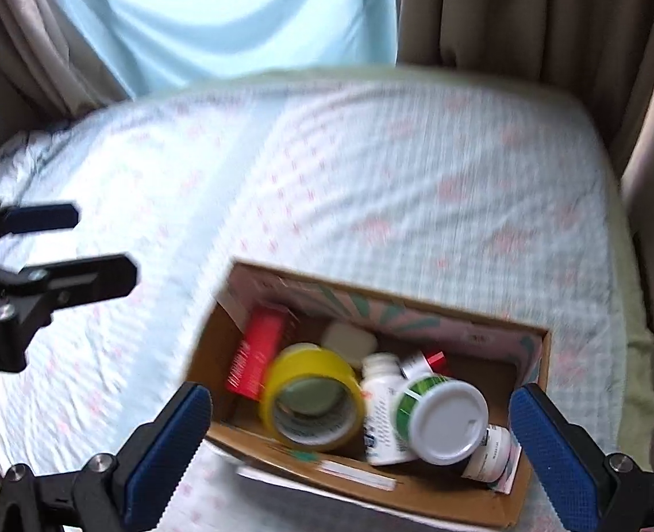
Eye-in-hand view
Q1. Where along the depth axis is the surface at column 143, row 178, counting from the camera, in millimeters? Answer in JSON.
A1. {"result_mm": 639}

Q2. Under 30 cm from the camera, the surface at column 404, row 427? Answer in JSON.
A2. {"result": true}

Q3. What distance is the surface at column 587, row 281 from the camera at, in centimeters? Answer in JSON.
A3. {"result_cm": 34.0}

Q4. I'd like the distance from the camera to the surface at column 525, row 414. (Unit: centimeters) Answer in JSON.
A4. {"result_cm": 9.5}

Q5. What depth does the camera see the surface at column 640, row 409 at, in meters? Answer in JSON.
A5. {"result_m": 0.258}

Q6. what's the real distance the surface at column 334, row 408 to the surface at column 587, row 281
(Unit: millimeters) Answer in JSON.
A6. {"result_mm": 333}

